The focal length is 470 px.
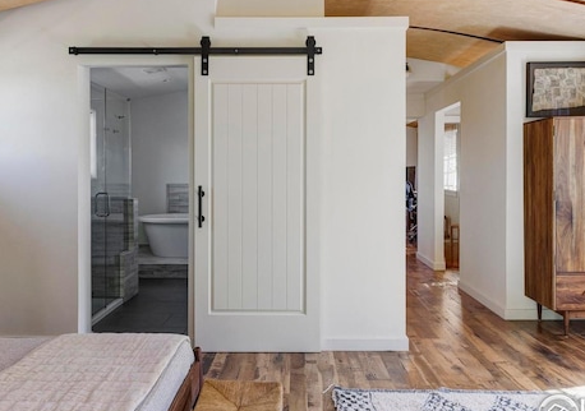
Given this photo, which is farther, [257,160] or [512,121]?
[512,121]

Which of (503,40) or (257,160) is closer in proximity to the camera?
(257,160)

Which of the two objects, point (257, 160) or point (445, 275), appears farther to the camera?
point (445, 275)

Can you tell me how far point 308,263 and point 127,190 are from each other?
9.13 ft

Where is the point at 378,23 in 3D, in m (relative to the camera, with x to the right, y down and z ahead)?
(0.61, -1.29, 3.31)

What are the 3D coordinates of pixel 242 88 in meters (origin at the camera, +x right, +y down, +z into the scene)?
(-0.36, -0.83, 3.30)

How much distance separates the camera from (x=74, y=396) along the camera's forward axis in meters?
1.35

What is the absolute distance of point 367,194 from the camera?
3.41 m

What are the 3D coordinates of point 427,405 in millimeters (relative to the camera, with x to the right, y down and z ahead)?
(708, 1048, 2545)

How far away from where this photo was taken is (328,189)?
341 cm

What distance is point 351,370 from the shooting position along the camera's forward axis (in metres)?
3.05

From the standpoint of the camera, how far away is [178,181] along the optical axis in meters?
6.92

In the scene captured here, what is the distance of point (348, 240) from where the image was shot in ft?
11.3

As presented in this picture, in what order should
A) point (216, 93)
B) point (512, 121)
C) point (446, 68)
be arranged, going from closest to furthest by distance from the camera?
point (216, 93) → point (512, 121) → point (446, 68)

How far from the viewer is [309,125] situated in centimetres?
330

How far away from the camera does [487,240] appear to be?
4.67 meters

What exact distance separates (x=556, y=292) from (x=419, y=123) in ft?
13.1

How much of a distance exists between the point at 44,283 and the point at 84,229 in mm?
491

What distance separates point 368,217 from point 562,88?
221 cm

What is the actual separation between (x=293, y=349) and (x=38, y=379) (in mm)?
2110

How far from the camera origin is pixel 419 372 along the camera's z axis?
119 inches

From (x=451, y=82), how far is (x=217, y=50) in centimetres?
343

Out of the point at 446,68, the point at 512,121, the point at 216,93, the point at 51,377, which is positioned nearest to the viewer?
the point at 51,377
